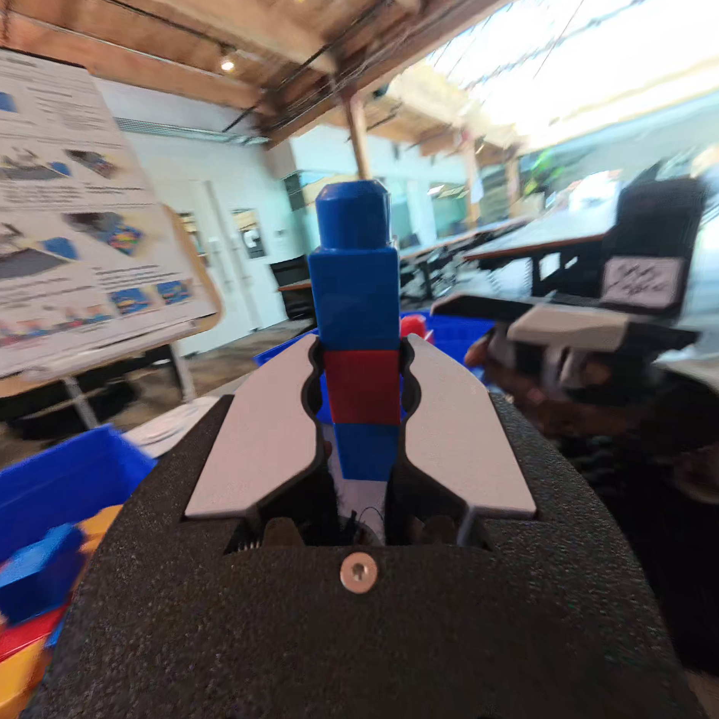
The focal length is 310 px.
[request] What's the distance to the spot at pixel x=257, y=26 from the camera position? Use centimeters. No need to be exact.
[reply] 312 centimeters
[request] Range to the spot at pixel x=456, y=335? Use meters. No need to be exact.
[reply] 0.47 meters
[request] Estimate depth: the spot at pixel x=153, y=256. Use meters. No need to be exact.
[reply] 0.50 meters
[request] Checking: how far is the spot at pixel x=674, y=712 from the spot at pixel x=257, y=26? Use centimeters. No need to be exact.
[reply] 473 centimeters
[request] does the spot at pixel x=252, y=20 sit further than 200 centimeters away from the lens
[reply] Yep
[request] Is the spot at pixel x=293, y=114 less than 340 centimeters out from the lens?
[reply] Nope
